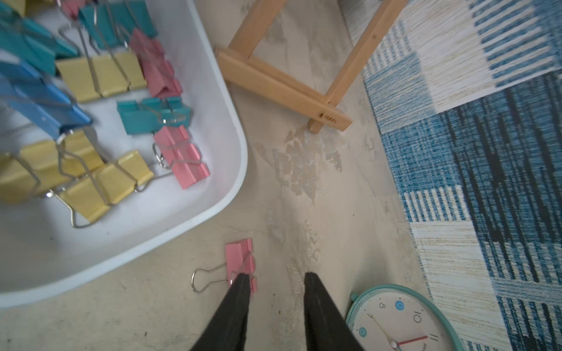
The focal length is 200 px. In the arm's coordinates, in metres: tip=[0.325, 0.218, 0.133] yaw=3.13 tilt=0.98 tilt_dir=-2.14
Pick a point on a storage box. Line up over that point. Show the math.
Storage box: pixel (231, 142)
Where the gripper would land: (200, 264)
Offset right in the picture ≈ -0.003 m
Offset up in the picture ≈ 0.097 m
Picture right, in the arm's axes = (cos(yaw), sin(yaw)) = (cos(3.13), sin(3.13)) = (-1.000, 0.012)
Picture up, in the arm's axes = (-sin(yaw), cos(yaw)) = (-0.012, -1.000)
Move = offset right · picture right + offset up · picture up = -0.003 · (-1.000, 0.012) + 0.097 · (-0.012, -1.000) = (0.002, -0.097) m
Goal = tip + move = (0.325, 0.218) + (0.002, -0.097) = (0.327, 0.121) m
Length of the move = √(0.002² + (-0.097)²) = 0.097 m
Lined up before moving (within 0.02 m)? 0.097 ≥ 0.02, so no
